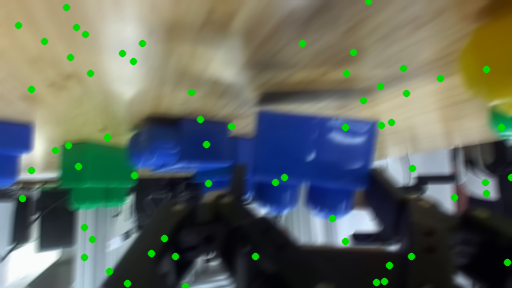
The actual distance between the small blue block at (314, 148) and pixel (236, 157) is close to 4.8 inches.
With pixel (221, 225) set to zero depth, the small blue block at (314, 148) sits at 1.5 inches.
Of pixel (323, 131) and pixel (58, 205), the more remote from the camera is pixel (58, 205).
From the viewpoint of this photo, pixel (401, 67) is 5.1 inches away.
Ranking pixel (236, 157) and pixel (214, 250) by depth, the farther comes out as pixel (236, 157).
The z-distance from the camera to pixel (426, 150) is 19.8 inches.
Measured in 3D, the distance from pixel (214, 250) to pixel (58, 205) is 104.2 inches.
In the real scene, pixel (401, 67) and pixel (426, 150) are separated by 17.3 inches, point to point.
